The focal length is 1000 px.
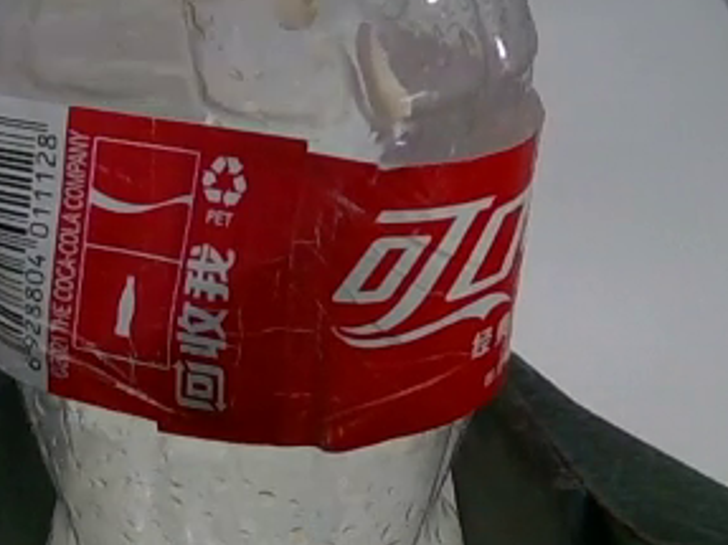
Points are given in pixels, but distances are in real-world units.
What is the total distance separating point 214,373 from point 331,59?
0.106ft

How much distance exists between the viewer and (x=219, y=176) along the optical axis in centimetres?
9.1

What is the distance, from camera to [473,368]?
0.107 m

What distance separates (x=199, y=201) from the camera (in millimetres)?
91

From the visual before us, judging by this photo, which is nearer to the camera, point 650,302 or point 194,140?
point 194,140

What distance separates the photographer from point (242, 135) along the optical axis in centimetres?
9.1

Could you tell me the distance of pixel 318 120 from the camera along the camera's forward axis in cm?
9.3

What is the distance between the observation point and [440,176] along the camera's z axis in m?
0.096

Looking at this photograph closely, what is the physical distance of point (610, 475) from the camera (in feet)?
0.296

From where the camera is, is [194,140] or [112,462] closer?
[194,140]

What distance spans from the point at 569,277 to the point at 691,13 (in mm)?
271

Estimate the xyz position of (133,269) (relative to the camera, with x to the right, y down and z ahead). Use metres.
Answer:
(-0.022, 0.000, 0.093)

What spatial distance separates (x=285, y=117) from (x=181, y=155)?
1.0cm

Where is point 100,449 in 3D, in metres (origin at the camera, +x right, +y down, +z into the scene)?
(-0.030, 0.020, 0.111)

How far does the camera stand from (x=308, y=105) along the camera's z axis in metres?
0.093

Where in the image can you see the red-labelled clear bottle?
(242, 100)

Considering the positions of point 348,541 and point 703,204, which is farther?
point 703,204
